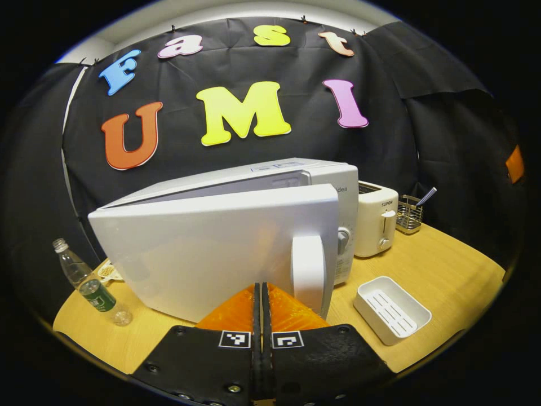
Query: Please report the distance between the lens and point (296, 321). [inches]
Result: 3.3
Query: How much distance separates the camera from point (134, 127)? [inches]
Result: 19.3
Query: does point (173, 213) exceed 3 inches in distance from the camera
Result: yes
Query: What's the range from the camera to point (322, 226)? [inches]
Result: 5.0
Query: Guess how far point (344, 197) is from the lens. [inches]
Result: 8.2
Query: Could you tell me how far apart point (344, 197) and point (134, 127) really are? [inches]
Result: 29.6
